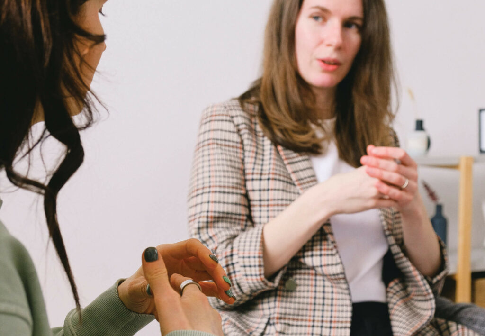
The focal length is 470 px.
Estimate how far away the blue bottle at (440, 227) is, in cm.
170.2
